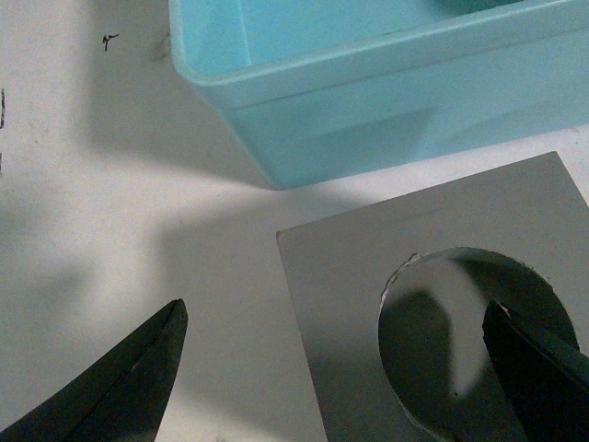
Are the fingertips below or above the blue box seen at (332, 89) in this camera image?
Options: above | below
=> below
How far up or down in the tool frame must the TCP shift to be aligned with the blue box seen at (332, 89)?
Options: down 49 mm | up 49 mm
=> up 49 mm
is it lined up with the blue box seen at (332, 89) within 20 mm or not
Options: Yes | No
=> No
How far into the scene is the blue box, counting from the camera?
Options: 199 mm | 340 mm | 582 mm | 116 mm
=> 116 mm
